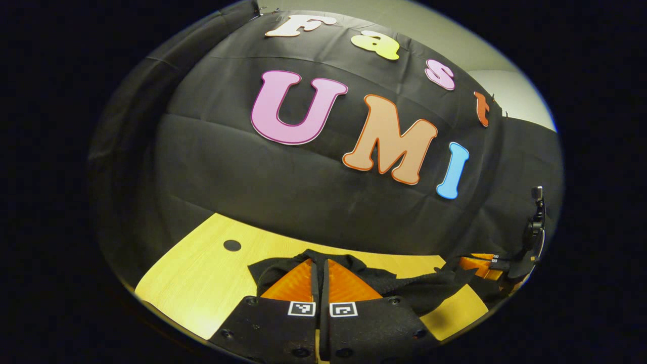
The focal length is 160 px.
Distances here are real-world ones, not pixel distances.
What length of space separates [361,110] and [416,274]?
0.726 meters

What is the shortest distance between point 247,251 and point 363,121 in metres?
0.571

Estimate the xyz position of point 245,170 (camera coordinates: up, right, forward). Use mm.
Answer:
(51, -258, 487)

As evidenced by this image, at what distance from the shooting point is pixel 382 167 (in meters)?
0.533

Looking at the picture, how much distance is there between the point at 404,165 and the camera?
0.538 m

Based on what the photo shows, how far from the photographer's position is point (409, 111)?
0.488 m

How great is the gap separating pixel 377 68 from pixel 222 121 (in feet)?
2.039

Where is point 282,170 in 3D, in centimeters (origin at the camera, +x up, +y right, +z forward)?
(5.0, -13.3, 50.3)

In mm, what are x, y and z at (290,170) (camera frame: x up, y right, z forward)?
(50, -105, 506)

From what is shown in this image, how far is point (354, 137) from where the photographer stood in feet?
1.641

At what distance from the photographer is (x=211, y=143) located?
449mm

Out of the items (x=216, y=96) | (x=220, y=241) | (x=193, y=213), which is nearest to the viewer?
(x=220, y=241)

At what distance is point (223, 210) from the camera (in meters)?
0.506

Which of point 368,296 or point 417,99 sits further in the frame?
point 417,99

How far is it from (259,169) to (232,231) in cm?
24.2

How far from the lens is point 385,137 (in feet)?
1.658

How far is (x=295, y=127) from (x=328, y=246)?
486mm

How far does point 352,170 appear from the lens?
52.6 cm

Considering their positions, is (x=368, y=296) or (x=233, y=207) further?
(x=233, y=207)

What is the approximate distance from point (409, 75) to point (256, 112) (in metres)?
0.628

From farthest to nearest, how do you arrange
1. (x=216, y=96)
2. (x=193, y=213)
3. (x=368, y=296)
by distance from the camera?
(x=193, y=213) → (x=216, y=96) → (x=368, y=296)

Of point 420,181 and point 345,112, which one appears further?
point 420,181

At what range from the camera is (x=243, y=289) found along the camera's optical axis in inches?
9.19
